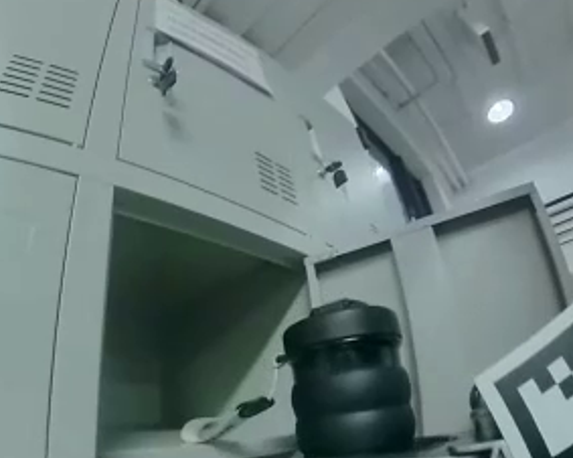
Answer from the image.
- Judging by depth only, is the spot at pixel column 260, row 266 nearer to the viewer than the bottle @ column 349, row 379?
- No
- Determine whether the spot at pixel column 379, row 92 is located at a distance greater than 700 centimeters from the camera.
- No
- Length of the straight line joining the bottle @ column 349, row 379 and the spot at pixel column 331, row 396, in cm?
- That's roughly 1.5 centimeters.
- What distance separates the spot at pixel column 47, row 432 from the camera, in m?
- Approximately 0.109 meters.
